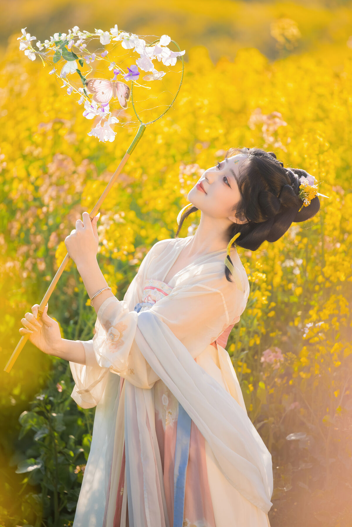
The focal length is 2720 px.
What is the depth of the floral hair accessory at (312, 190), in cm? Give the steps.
Edges: (300, 179), (310, 203)
Actual size ≈ 6.6 cm
Size in pixels = √((310 − 300)² + (203 − 179)²) = 26 px
Distance from the camera = focal length × actual size / size in pixels = 2720 × 6.6 / 26 = 690.5 cm
